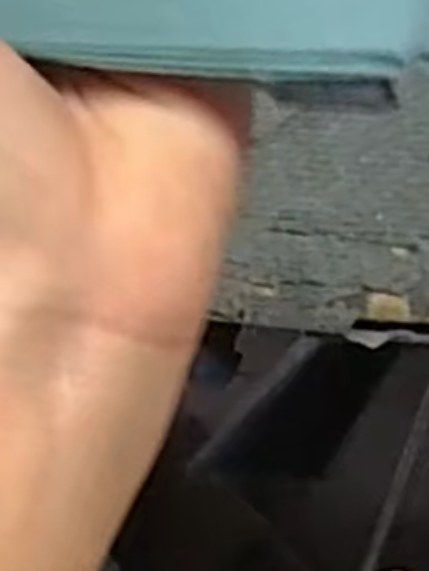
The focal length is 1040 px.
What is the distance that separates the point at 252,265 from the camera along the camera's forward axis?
43.1 cm

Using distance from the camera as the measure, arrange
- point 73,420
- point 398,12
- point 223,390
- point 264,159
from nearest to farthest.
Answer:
1. point 398,12
2. point 73,420
3. point 264,159
4. point 223,390

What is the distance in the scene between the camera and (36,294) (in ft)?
0.59

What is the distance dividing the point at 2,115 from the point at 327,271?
270 mm

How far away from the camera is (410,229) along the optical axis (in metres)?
0.44

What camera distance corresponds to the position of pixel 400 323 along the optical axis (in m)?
0.44

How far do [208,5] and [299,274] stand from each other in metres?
0.26

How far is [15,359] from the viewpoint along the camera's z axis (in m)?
0.19

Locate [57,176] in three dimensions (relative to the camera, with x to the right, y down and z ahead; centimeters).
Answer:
(-2.7, -1.9, 17.9)

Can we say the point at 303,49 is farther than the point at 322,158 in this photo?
No

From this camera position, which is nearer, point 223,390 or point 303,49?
point 303,49

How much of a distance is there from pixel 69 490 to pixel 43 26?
0.09 metres

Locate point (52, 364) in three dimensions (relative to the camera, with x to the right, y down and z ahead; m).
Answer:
(-0.030, 0.014, 0.189)

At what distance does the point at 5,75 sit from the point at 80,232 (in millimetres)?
31

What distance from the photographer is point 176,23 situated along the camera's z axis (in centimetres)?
18.3

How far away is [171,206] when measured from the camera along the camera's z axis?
0.620 ft

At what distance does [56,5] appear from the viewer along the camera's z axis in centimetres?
18.7

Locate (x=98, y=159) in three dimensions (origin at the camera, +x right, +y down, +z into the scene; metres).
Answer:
(-0.021, -0.023, 0.188)

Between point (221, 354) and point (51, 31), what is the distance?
931 millimetres

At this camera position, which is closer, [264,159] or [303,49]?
[303,49]

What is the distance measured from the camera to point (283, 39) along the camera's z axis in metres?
0.18

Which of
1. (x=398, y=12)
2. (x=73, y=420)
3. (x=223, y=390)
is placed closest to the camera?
(x=398, y=12)

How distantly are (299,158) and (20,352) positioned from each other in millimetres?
267
